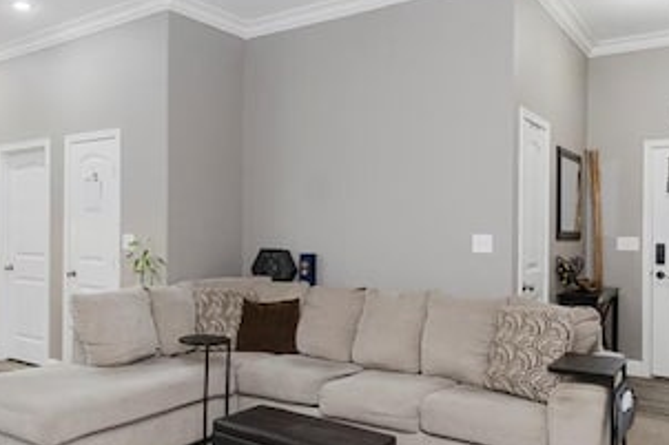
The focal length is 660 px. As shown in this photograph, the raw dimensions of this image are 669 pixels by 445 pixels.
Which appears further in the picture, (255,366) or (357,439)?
(255,366)

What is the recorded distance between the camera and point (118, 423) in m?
3.39

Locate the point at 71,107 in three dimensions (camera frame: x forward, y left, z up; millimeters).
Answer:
(5658, 2361, 1030)

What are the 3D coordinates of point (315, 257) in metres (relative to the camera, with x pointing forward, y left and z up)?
(5.35, 0.18, -0.29)

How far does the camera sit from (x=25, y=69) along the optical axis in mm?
6086

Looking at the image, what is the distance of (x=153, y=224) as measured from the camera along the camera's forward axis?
5054 mm

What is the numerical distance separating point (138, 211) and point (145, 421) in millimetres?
2038

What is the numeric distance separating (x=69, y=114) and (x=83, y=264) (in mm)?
1358

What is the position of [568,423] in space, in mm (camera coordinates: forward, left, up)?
(3165, -1047, -924)

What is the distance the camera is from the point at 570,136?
6084mm

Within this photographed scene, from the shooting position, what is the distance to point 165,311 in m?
4.29

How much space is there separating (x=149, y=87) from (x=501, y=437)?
11.8 feet

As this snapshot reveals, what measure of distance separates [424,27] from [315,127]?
114 centimetres

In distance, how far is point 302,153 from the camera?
17.9 feet

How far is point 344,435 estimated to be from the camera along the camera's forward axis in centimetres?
305

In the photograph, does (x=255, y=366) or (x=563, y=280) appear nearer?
(x=255, y=366)

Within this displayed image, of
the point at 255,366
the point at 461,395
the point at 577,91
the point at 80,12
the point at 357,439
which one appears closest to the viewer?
the point at 357,439

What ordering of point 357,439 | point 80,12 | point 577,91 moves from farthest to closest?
point 577,91
point 80,12
point 357,439

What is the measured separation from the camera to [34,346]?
5.90m

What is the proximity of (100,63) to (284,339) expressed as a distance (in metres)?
2.90

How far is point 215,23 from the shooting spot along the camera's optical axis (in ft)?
17.9

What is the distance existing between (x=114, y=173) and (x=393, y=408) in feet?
10.2

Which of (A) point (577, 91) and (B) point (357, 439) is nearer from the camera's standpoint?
(B) point (357, 439)
